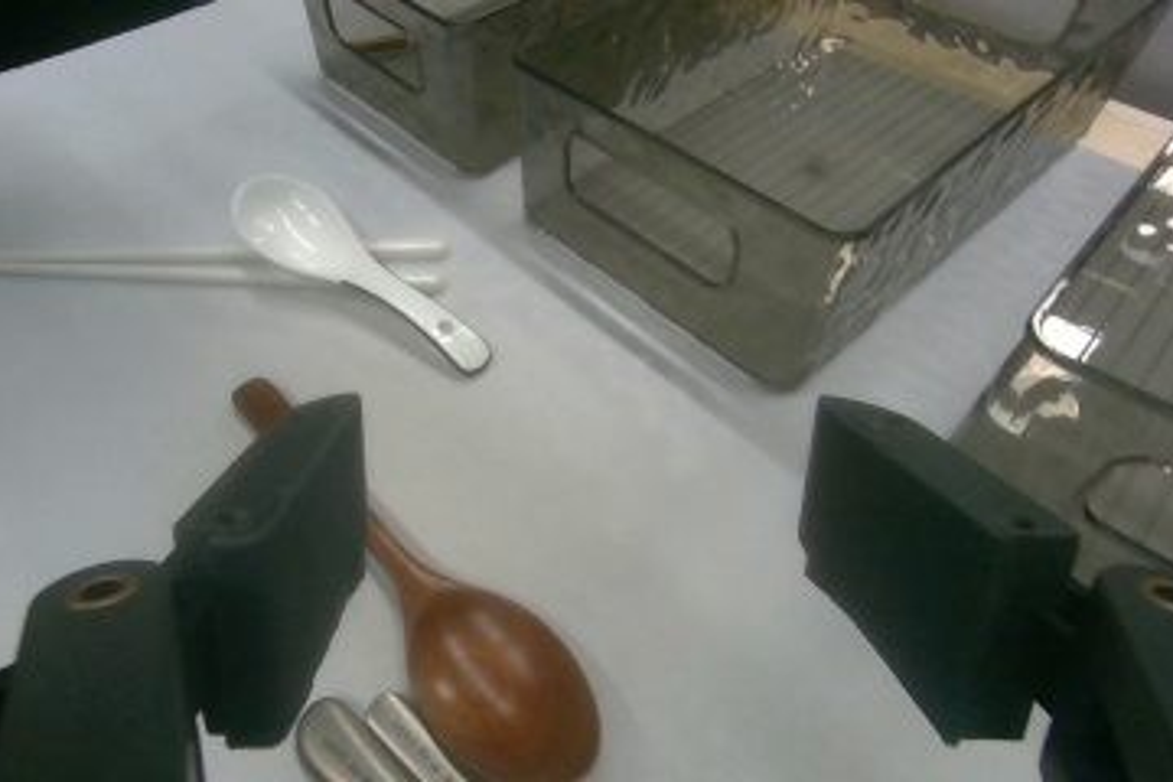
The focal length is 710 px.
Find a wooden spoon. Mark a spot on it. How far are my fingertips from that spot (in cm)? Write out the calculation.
Where the fingertips would meet: at (576, 433), depth ≈ 11.2 cm
Wooden spoon: at (503, 695), depth ≈ 17.8 cm
Ahead = object depth − fingertip depth = 17.8 − 11.2 = 6.6 cm
Right of the fingertips ≈ -1.3 cm
Down from the fingertips ≈ 7.0 cm
Total distance = √(ahead² + right² + down²) = √(6.6² + (-1.3)² + 7.0²) = 9.7 cm
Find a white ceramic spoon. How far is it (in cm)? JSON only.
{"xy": [288, 219], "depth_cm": 31.0}
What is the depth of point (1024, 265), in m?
0.302
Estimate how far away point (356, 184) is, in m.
0.354
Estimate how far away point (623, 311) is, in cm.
29.4
